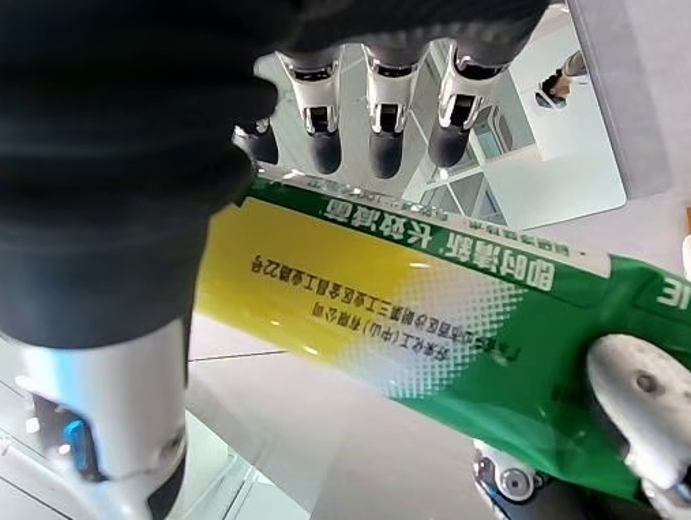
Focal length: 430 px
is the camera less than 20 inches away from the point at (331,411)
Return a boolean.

False

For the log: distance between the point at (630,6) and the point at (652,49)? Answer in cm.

It's about 4.8 centimetres.

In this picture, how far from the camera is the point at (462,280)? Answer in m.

0.107 metres from the camera.

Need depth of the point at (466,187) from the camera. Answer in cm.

Somewhere near 59.1 centimetres.

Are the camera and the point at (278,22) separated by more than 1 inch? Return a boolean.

True

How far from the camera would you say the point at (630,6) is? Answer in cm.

Approximately 41.2 centimetres.

